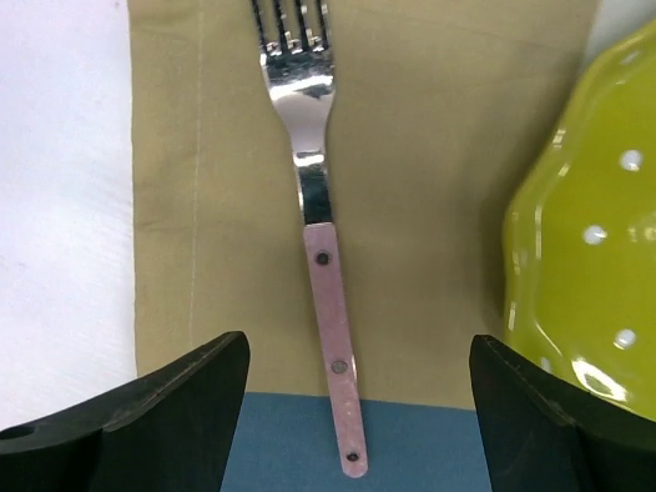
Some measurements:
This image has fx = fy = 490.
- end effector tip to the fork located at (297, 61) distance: 9.4 cm
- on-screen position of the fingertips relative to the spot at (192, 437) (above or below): above
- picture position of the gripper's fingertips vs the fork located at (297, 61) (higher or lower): lower
